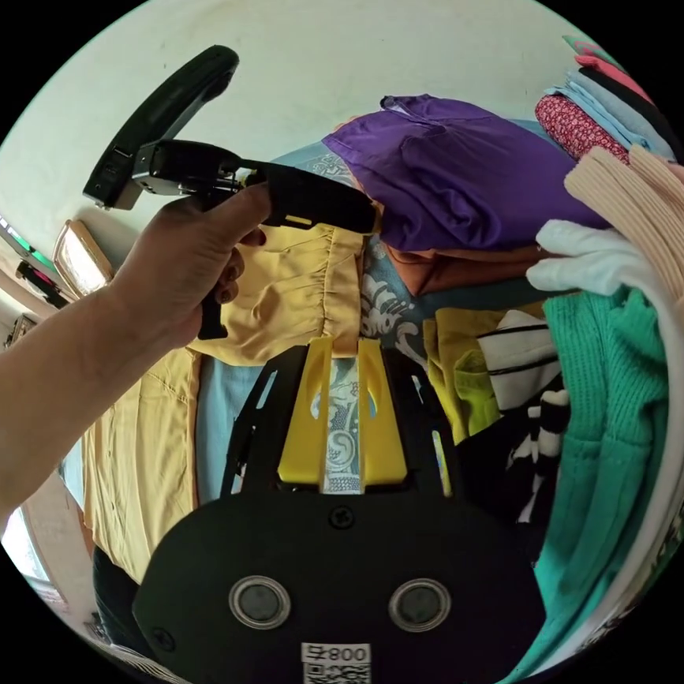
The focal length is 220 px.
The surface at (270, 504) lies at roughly 1.8 in from the camera.
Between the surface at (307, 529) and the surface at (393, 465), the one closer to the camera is the surface at (307, 529).
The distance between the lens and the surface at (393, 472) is 2.3 in.
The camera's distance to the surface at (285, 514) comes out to 1.7 in.
